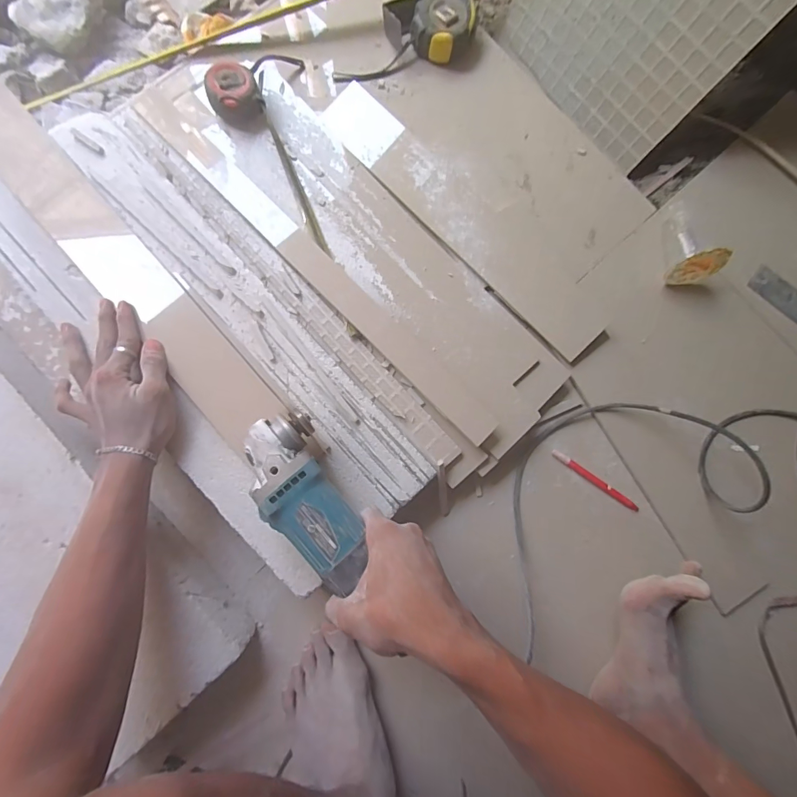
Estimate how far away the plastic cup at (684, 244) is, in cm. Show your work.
Opposite edges: (680, 201), (680, 286)
True size ≈ 11.5 cm
Apparent size = 286 - 201 = 85 px
Focal length ≈ 410 px
Depth = focal length × true size / apparent size = 410 × 11.5 / 85 = 55.5 cm
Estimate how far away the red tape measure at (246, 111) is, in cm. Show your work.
Opposite edges: (294, 58), (323, 251)
True size ≈ 23.8 cm
Apparent size = √((323 - 294)² + (251 - 58)²) = 195 px
Depth = focal length × true size / apparent size = 410 × 23.8 / 195 = 50.0 cm
